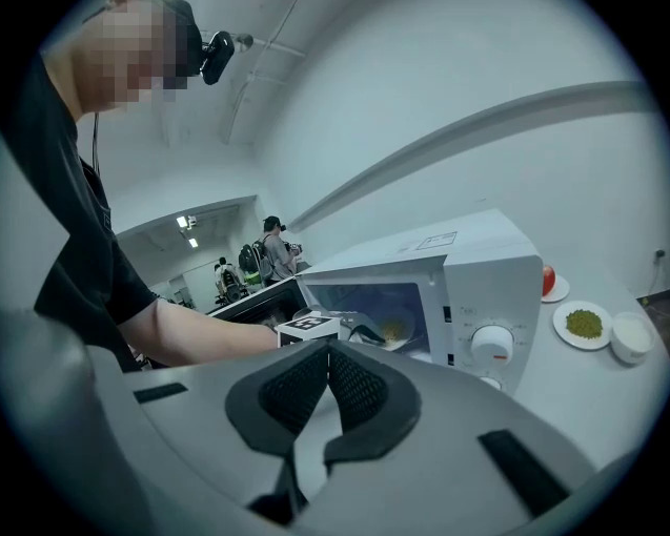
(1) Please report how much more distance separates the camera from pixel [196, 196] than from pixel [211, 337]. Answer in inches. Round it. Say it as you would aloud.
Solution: fifty-five inches
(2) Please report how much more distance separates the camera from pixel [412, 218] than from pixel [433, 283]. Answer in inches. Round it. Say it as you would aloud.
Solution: forty-one inches
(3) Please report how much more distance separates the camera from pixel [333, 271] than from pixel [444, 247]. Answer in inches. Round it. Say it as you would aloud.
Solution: five inches
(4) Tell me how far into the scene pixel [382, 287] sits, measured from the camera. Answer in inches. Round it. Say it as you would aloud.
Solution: twenty-two inches
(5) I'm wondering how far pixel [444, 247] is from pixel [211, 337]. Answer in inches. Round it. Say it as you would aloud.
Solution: fourteen inches
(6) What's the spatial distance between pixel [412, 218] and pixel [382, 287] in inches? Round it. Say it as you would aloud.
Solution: thirty-six inches
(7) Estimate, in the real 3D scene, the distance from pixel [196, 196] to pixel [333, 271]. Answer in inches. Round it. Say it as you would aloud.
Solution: ninety-six inches
